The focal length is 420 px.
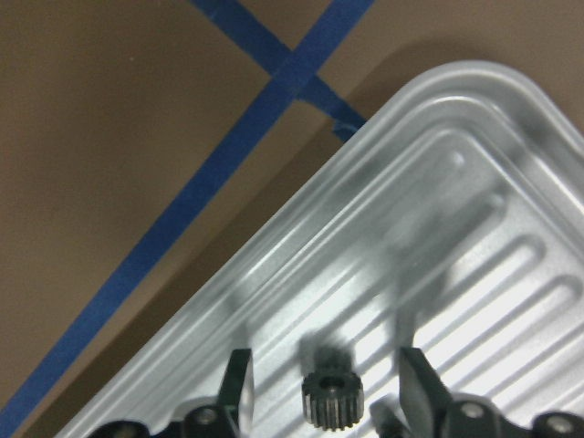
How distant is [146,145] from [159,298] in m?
0.06

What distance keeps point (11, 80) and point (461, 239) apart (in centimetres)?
16.2

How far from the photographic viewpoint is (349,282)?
0.495 ft

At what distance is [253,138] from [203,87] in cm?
2.3

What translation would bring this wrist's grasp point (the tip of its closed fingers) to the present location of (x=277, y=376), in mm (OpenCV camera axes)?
(-18, 3, 2)

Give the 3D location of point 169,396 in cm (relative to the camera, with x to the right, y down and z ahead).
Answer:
(-4.9, 7.0, 16.7)

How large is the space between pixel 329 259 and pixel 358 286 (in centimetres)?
1.4

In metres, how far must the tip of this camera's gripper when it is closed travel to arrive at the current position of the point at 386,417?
0.03

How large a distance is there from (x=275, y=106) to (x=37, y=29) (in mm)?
82

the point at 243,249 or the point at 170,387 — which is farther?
the point at 170,387

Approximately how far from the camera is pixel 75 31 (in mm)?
138

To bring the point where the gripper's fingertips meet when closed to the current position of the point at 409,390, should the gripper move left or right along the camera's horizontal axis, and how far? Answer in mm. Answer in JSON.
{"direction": "right", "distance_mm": 26}

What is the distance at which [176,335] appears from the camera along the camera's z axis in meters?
0.15

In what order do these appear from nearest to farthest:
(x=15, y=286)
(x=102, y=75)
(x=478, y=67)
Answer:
1. (x=478, y=67)
2. (x=102, y=75)
3. (x=15, y=286)

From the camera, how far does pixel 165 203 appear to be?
0.15 meters

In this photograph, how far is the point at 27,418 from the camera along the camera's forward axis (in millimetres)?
177

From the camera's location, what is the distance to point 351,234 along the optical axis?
5.76 inches

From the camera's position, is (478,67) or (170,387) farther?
(170,387)

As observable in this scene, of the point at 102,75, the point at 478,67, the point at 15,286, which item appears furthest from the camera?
the point at 15,286

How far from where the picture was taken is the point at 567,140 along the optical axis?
124mm

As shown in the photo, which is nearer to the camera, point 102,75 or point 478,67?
point 478,67

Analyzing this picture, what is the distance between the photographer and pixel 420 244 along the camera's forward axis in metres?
0.15

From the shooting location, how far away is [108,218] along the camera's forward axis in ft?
0.50

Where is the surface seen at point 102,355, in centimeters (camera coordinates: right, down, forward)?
(-7.5, 5.4, 16.7)

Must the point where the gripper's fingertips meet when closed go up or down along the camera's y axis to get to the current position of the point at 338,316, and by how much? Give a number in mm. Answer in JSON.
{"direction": "up", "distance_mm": 22}

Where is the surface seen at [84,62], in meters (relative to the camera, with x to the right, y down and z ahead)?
(-0.069, -0.052, 0.140)
